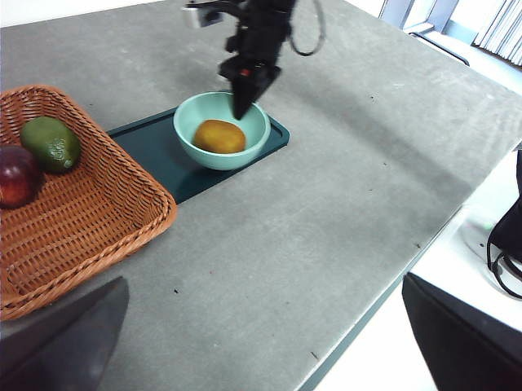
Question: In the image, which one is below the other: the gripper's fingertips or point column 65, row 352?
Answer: In the image, point column 65, row 352 is below the gripper's fingertips.

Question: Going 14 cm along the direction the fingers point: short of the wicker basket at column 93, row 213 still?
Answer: Yes.

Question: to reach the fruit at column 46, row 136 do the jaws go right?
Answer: No.

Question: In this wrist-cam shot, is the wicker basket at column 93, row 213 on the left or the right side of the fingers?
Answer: From what I can see, left.

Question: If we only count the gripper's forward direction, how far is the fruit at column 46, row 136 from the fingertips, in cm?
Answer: Roughly 32.0 cm ahead of the tips.

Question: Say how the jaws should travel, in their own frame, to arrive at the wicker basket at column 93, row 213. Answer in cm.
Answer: Move 20.4 cm to the left, 10.1 cm down and 29.4 cm forward.

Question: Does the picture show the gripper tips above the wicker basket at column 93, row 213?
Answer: No.

